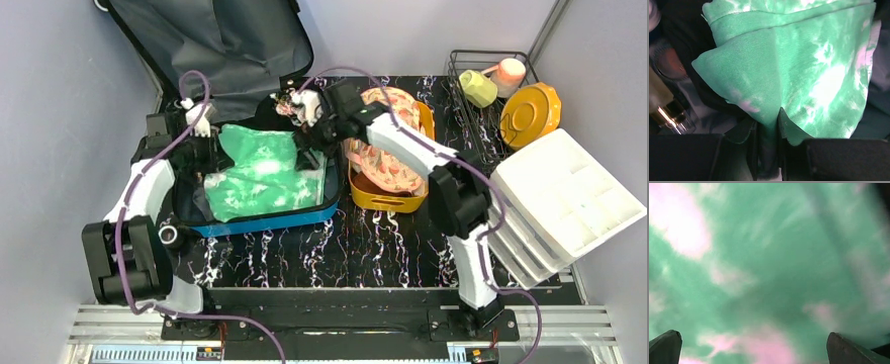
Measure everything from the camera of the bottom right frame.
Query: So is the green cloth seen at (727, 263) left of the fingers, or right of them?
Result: That's left.
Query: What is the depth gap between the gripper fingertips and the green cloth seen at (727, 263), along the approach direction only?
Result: 0.048 m from the fingertips.
